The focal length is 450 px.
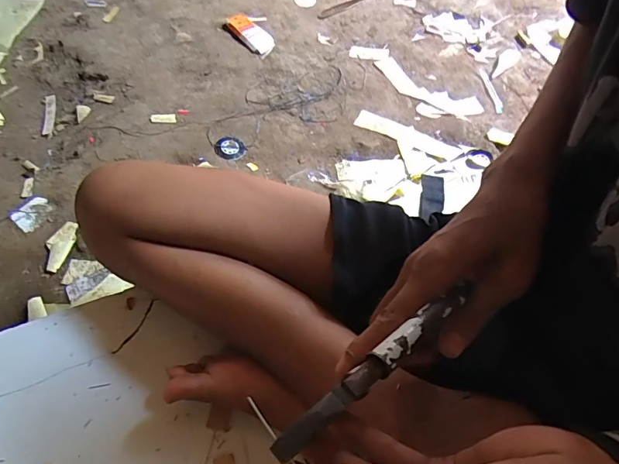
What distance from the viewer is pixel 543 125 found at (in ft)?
1.058

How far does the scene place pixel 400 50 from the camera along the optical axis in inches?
38.89

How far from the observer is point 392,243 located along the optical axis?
17.44 inches

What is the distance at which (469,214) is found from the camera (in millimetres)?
309

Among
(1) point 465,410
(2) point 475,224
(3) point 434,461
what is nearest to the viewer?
(3) point 434,461

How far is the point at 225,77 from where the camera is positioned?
0.904 meters

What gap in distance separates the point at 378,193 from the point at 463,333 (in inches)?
18.24

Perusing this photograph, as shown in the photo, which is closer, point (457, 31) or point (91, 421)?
point (91, 421)

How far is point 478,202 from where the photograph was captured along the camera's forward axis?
31.4 centimetres

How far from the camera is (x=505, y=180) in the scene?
0.314 m

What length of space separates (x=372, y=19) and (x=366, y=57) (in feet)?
0.465

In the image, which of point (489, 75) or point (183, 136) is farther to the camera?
point (489, 75)

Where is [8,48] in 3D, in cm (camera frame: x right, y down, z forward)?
(-69.0, -42.1, 100.1)

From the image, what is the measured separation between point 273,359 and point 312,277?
8.4 cm

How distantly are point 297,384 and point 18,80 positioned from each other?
37.34 inches

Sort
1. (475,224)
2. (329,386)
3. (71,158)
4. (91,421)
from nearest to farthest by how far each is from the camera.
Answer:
(475,224), (329,386), (91,421), (71,158)

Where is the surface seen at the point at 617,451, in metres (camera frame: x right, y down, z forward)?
(0.134, 0.096, 0.200)

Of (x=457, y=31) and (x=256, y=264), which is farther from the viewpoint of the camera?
(x=457, y=31)

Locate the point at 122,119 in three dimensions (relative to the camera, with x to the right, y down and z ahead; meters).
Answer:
(-0.350, -0.210, 0.825)

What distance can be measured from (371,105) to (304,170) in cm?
20.8

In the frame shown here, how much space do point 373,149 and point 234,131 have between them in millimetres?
251

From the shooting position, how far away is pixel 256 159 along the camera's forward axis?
0.788 meters

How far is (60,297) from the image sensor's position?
0.619 meters
